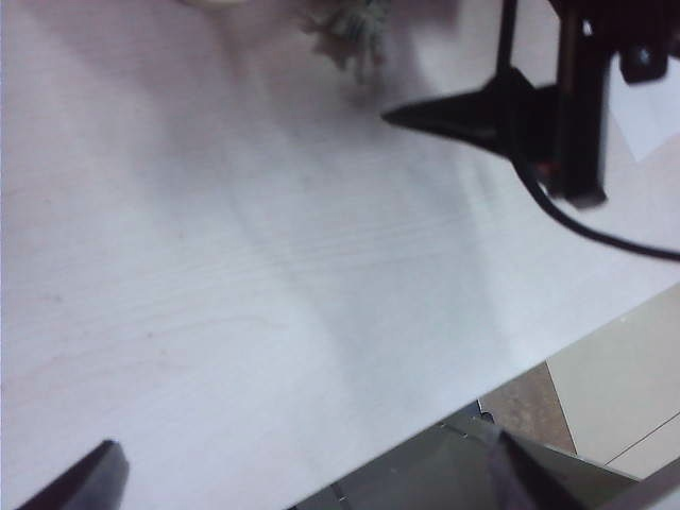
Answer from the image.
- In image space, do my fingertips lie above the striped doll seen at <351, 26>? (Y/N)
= N
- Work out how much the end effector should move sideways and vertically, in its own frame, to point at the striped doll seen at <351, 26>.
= 0.8 centimeters to the right; 6.3 centimeters up
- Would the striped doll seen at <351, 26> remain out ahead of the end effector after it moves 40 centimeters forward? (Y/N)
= N
